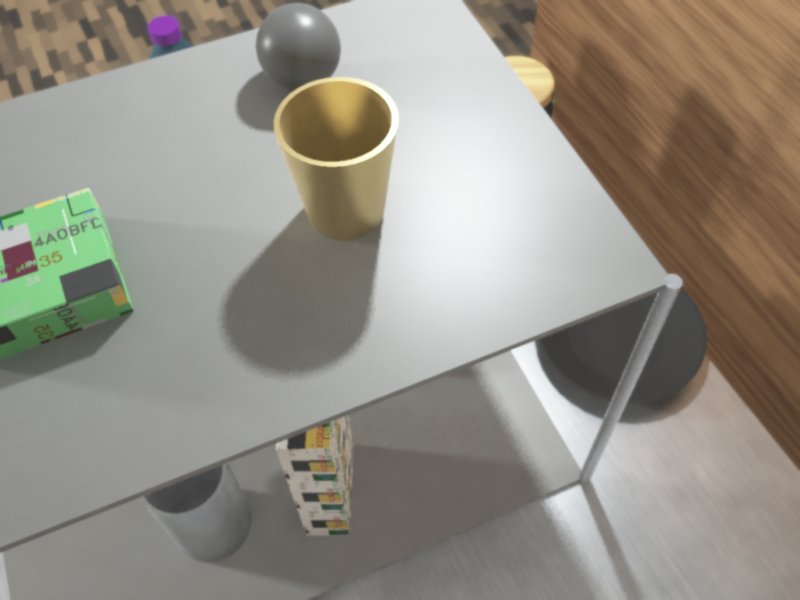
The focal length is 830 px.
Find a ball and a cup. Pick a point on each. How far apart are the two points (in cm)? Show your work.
Ball: pixel (297, 46), depth ≈ 52.8 cm
Cup: pixel (339, 135), depth ≈ 49.5 cm
Offset across the image ≈ 7.0 cm
Depth offset = 52.8 − 49.5 = 3.3 cm
Distance = √(offset across the image² + depth offset²) = √(7.0² + 3.3²) = 7.7 cm
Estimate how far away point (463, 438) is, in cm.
75.5
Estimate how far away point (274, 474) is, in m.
0.740
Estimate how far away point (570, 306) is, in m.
0.471
